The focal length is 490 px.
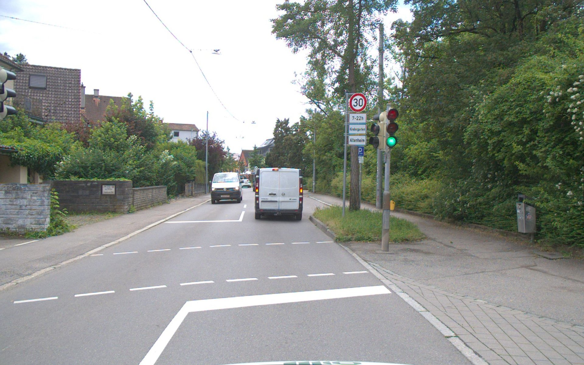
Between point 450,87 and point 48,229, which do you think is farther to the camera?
point 450,87

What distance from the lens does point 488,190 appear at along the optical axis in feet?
48.6

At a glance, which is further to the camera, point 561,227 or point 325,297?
point 561,227

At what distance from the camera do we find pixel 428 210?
64.4 feet

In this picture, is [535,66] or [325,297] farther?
[535,66]

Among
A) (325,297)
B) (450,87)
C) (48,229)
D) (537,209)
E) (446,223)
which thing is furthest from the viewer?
(446,223)

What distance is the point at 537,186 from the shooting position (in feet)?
37.6

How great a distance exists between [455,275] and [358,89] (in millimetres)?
10624

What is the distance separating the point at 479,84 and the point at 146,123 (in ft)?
61.5

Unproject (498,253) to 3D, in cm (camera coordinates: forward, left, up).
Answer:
(1077, -443, -155)

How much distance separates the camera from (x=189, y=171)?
3864cm

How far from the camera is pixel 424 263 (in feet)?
31.3

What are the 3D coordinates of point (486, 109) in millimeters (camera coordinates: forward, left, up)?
(11996, -4624, 1632)

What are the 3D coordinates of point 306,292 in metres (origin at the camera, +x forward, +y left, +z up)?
(6.78, -0.13, -1.49)

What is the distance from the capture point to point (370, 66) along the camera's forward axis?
1740 centimetres

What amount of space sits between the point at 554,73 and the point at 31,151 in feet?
55.1

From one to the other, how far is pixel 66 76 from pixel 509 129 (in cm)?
3907

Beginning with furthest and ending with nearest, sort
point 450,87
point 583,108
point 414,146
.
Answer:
point 414,146 → point 450,87 → point 583,108

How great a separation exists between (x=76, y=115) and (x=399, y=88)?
86.8 ft

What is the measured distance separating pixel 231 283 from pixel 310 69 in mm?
12158

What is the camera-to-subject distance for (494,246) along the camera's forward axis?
1178 cm

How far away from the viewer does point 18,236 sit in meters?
12.6

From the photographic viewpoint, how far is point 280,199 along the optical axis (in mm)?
18225
